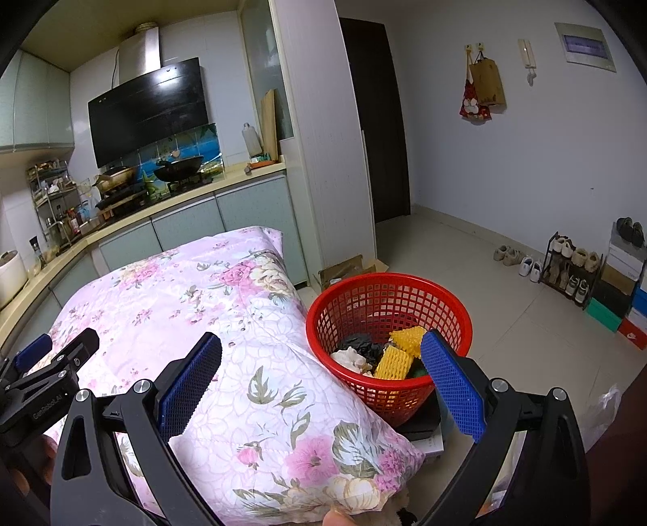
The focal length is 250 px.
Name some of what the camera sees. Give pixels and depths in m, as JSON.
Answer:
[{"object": "whitish wad", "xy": [348, 358], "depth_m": 0.294}, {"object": "red basket", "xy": [445, 295], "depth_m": 0.314}]

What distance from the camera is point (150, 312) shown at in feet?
1.163

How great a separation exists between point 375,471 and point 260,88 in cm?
168.0

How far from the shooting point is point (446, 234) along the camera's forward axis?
1.887 metres

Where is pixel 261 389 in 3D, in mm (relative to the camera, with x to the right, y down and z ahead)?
(-56, 116, 209)

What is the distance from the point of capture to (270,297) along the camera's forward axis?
13.35 inches

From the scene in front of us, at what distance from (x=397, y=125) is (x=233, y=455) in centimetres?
247.0

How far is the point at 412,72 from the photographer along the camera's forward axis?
158.6 cm

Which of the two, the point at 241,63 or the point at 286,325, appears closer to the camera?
the point at 286,325

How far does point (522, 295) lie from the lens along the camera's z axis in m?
1.087

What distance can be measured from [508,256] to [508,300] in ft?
1.329

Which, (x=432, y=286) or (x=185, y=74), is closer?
(x=432, y=286)

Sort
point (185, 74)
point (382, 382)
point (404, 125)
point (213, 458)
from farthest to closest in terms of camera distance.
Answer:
point (404, 125), point (185, 74), point (382, 382), point (213, 458)

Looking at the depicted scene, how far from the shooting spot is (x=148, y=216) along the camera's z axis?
1.005m

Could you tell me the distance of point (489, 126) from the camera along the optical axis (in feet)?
4.119

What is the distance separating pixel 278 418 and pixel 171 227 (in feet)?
3.898

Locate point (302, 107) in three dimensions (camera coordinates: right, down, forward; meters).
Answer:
(-0.078, -0.647, 0.869)

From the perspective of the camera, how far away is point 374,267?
1.151 m
